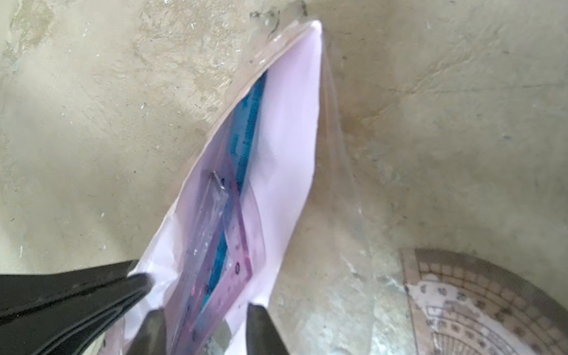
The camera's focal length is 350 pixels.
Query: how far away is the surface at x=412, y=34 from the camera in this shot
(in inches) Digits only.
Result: 6.7
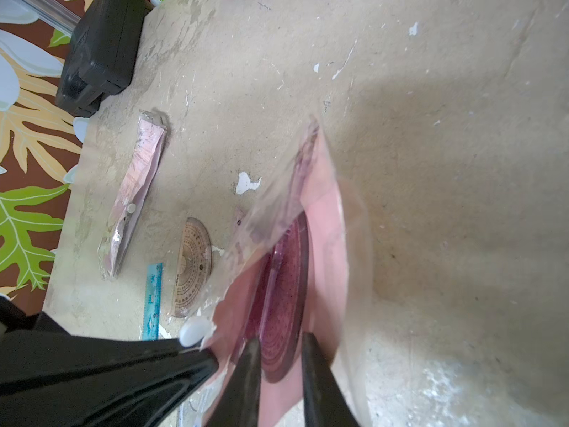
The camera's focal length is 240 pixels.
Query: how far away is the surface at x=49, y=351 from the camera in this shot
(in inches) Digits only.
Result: 3.5
